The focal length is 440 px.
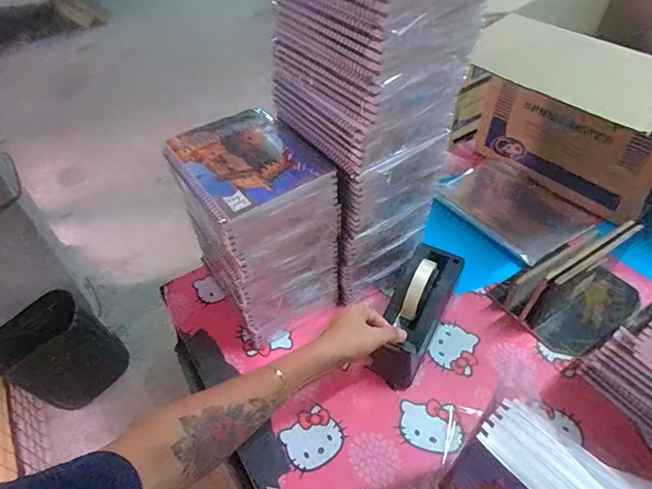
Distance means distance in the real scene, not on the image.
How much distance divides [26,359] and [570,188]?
1.545m

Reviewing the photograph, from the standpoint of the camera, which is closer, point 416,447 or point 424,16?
point 424,16

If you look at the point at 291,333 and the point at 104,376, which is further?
the point at 104,376

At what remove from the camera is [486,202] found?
41.62 inches

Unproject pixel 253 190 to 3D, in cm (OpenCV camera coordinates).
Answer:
(-8.6, -6.4, 51.2)

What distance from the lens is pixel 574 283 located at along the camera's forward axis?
68.6 cm

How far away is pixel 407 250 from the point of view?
2.392ft

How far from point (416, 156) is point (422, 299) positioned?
204mm

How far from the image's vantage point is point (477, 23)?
492 mm

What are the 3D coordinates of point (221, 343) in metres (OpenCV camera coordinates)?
(-0.175, 0.165, 0.715)

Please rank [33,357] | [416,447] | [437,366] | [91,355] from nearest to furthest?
1. [416,447]
2. [437,366]
3. [33,357]
4. [91,355]

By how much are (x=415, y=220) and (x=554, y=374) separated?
300 mm

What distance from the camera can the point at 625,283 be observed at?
2.527 ft

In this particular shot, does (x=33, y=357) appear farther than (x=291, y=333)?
Yes

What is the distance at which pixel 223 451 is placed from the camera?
1.458ft

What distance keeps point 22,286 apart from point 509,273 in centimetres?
150.4

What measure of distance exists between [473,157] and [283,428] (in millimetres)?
777

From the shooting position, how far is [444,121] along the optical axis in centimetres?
57.5

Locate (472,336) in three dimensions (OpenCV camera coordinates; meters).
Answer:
(0.229, 0.145, 0.710)

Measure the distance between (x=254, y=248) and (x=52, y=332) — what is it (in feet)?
3.793

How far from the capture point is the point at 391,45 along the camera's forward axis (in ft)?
1.426

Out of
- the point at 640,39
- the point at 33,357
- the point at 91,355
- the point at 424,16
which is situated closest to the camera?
the point at 424,16

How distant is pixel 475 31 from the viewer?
19.72 inches
